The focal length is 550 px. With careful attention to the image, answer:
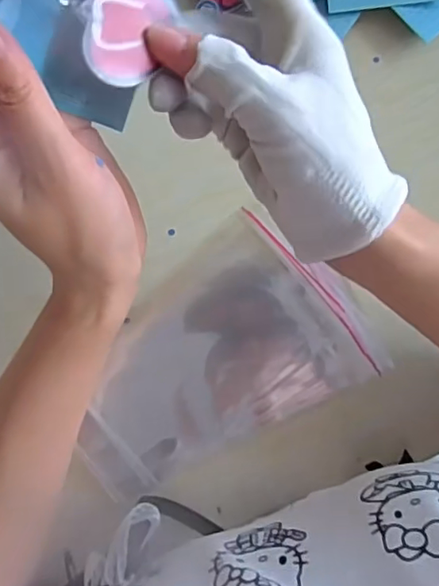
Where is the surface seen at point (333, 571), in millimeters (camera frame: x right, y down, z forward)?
(47, 115, 253)

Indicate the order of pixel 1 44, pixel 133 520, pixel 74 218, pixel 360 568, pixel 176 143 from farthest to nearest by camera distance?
pixel 176 143 → pixel 133 520 → pixel 360 568 → pixel 74 218 → pixel 1 44

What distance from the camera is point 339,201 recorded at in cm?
21.3

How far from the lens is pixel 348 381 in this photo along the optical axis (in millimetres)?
369

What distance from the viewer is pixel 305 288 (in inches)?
14.46

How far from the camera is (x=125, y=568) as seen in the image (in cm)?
28.9

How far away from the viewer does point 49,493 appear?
0.299 meters

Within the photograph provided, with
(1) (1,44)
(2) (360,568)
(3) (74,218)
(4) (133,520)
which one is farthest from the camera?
(4) (133,520)

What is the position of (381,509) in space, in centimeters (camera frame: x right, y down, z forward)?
(7.2, 9.5, 26.8)

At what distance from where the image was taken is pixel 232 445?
37.6 centimetres

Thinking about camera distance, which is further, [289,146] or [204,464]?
[204,464]

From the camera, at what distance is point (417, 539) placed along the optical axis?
246 mm

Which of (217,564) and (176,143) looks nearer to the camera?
(217,564)

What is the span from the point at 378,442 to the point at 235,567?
14.1 cm

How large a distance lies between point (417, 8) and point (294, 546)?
32.8 centimetres

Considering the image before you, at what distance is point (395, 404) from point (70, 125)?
0.266 meters

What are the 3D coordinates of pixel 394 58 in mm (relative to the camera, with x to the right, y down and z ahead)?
(118, -160, 362)

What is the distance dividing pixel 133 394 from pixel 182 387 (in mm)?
32

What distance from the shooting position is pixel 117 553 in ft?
0.953

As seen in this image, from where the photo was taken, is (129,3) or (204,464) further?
(204,464)

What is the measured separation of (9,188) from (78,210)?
0.087 feet

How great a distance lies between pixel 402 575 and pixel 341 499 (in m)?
0.059

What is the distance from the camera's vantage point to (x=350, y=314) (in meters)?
0.365
